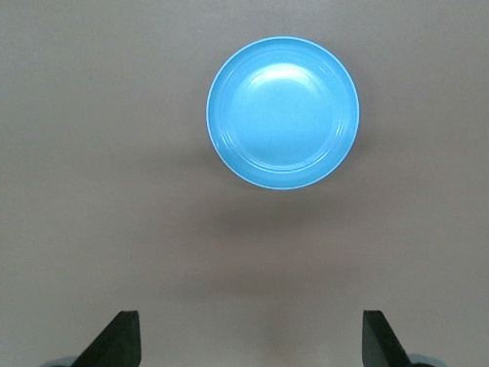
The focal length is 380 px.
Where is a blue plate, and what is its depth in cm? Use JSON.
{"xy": [283, 110], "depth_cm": 50.4}
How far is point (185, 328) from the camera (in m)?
0.601
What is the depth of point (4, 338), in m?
0.601
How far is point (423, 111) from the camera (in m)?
0.513
